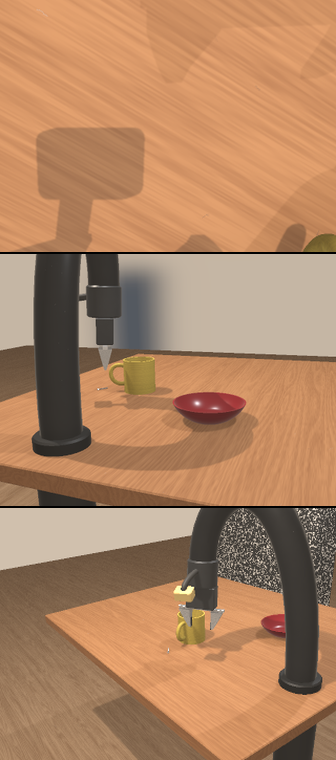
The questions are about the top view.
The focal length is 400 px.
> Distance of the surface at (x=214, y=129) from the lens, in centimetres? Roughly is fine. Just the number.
19
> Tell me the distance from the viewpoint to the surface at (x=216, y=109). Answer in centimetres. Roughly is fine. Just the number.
18
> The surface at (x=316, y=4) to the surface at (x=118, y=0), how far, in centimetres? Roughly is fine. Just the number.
8
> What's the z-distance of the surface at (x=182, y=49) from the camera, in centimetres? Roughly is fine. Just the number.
18
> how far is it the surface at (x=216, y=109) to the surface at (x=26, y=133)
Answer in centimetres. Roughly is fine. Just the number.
9
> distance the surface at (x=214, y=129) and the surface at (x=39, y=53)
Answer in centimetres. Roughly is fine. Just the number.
9
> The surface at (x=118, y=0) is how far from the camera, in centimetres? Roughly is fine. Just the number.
17
